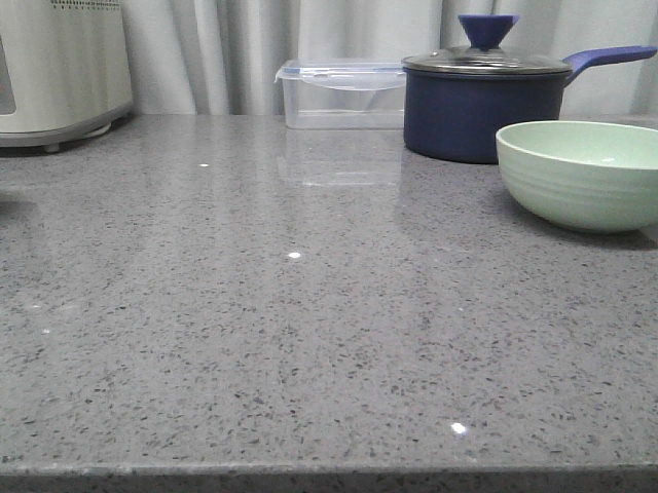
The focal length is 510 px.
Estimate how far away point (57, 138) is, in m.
0.520
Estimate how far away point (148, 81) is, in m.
0.731
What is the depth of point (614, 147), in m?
0.395
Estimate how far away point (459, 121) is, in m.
0.486
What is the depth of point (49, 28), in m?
0.494
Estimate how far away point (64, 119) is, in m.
0.522
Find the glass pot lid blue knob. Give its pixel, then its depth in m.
(488, 31), 0.502 m
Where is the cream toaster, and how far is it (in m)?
(66, 75), 0.519 m
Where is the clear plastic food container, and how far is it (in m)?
(300, 77), 0.619 m
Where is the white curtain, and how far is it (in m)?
(189, 57), 0.788 m
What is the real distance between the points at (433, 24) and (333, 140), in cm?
22.9
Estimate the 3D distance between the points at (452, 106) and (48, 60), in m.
0.397
